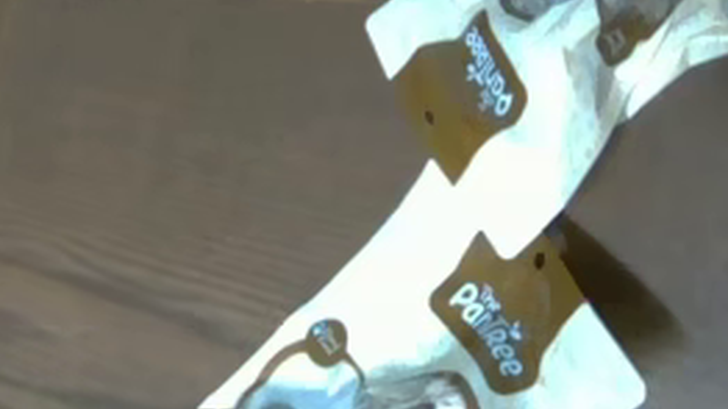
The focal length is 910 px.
Operator: Next: point (707, 301) or point (45, 107), which is closer to the camera?
Robot: Point (707, 301).
Operator: Report the depth value at point (418, 68).
Robot: 45.3 cm.
Operator: Length of the straight line joining point (418, 68) and point (120, 293)?
Robot: 21.7 cm.
